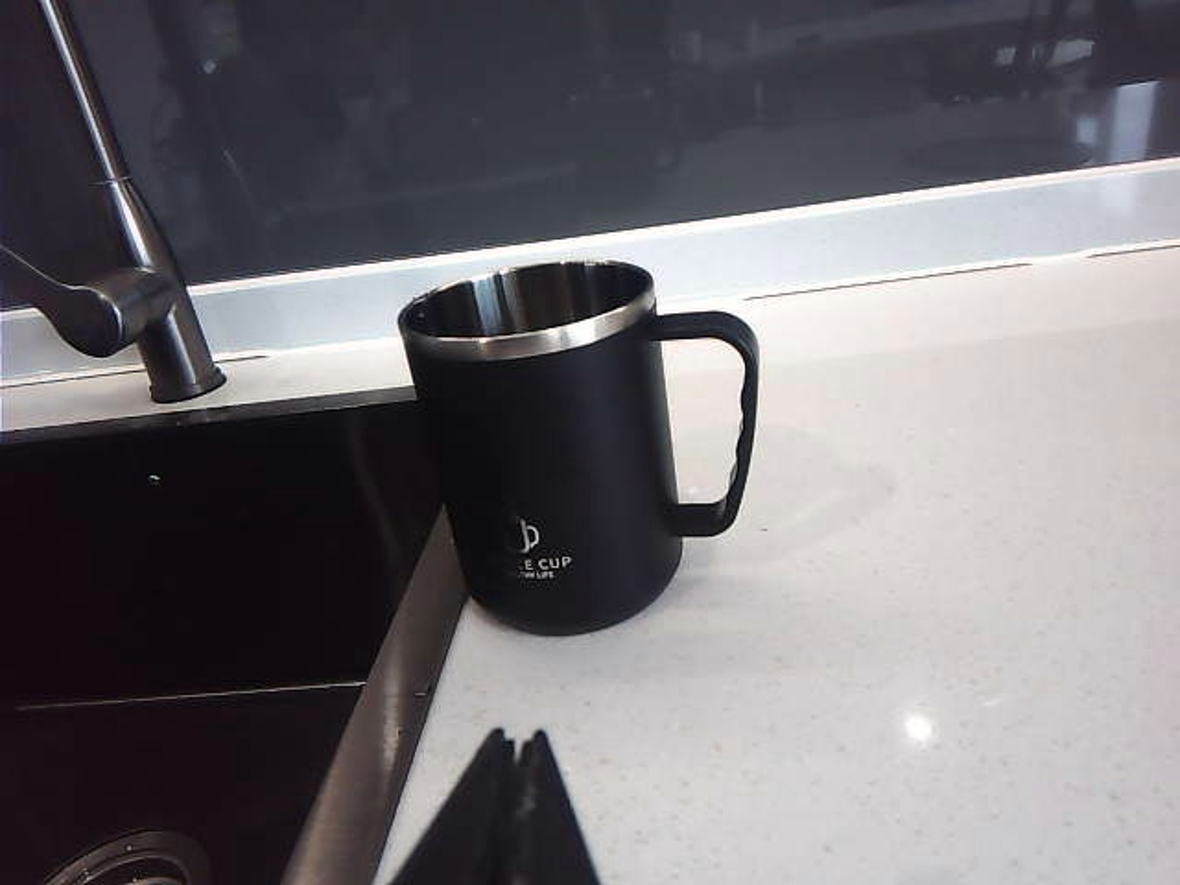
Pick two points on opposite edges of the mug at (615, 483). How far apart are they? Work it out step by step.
Actual size ≈ 12.4 cm
Opposite edges: (559, 263), (647, 605)
Apparent size = √((647 − 559)² + (605 − 263)²) = 353 px
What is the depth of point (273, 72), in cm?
56.3
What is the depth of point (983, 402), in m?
0.40
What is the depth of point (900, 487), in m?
0.34
